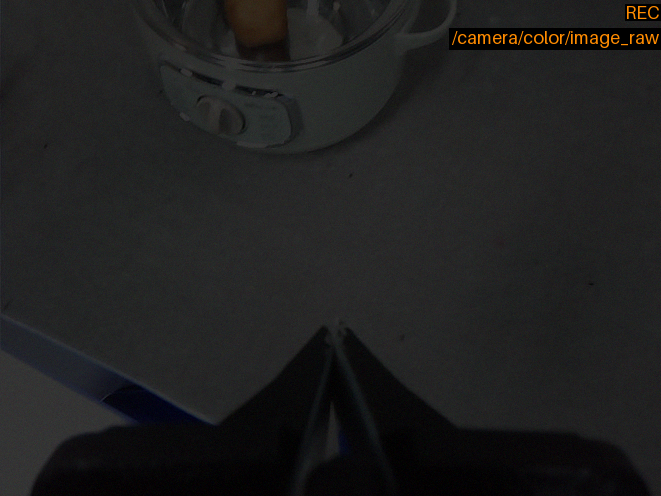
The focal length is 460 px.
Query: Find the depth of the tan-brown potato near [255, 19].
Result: Approximately 15.8 inches
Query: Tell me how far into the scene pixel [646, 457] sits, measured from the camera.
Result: Approximately 15.4 inches
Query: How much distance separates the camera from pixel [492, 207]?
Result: Approximately 18.1 inches
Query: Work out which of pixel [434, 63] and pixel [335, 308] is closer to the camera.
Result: Pixel [335, 308]
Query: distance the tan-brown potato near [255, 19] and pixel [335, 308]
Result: Approximately 10.3 inches
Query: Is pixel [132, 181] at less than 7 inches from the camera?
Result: No
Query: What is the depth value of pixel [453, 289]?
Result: Approximately 16.9 inches
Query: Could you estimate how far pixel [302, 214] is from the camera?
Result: Approximately 17.7 inches
